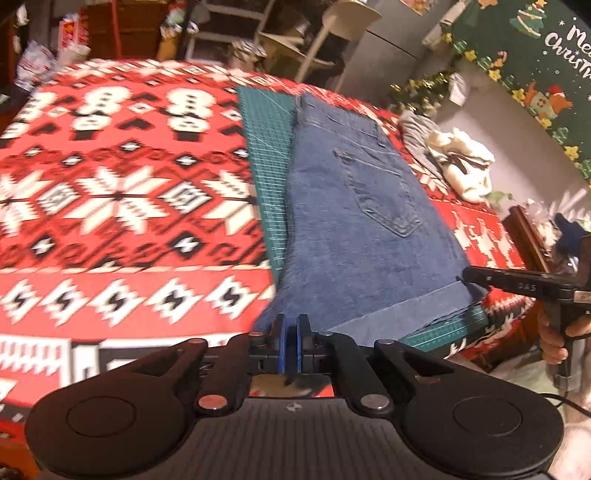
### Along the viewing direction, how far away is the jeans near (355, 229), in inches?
10.8 inches

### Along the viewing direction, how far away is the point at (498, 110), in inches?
39.4 inches

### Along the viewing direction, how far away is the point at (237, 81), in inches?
16.0 inches

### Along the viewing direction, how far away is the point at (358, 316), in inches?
8.8 inches

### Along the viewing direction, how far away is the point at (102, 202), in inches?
7.7 inches

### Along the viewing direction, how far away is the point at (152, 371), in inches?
2.8 inches

